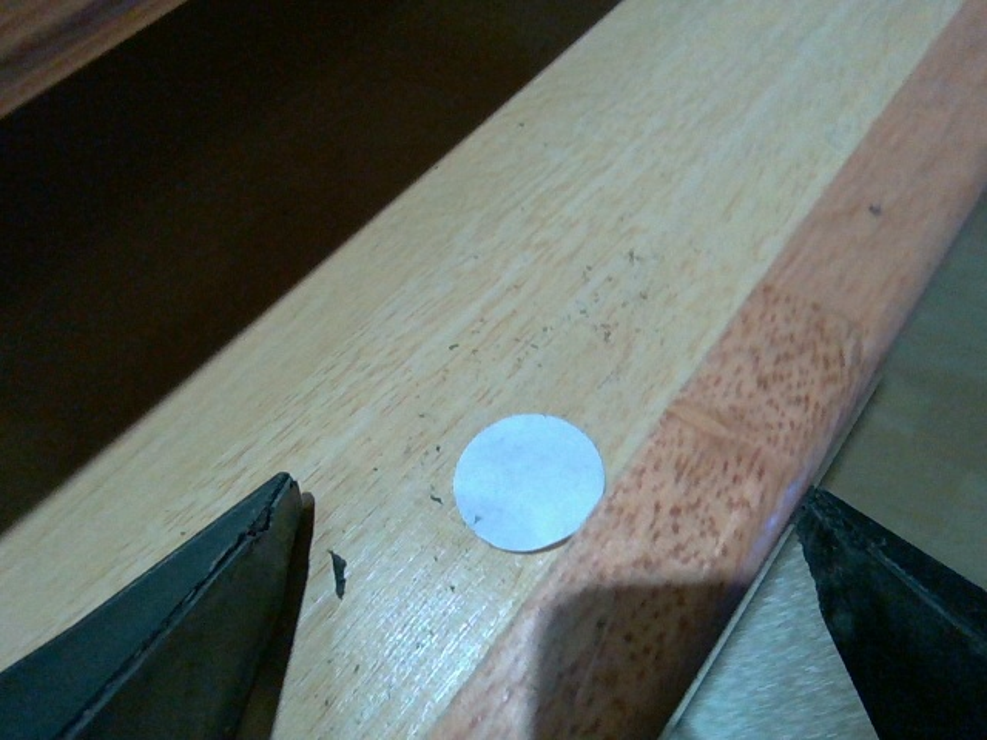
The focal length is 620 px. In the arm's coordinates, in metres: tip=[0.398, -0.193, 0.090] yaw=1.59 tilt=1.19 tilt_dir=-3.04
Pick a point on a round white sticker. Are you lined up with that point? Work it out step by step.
Round white sticker: pixel (528, 483)
Where the gripper would land if it went straight down: (546, 508)
Offset right in the image ≈ -0.002 m
Offset up in the image ≈ 0.003 m
Image right, in the arm's axes = (cos(yaw), sin(yaw)) = (cos(1.59), sin(1.59)) = (-0.019, 1.000)
Image up, in the arm's axes = (-sin(yaw), cos(yaw)) = (-1.000, -0.019)
Move = offset right × image right + offset up × image up = -0.002 × (-0.019, 1.000) + 0.003 × (-1.000, -0.019) = (-0.003, -0.002) m
Target = tip + move = (0.398, -0.193) + (-0.003, -0.002) = (0.395, -0.195) m
Distance to move = √((-0.003)² + (-0.002)²) = 0.004 m
Lined up (within 0.02 m)? 0.004 < 0.02, so yes
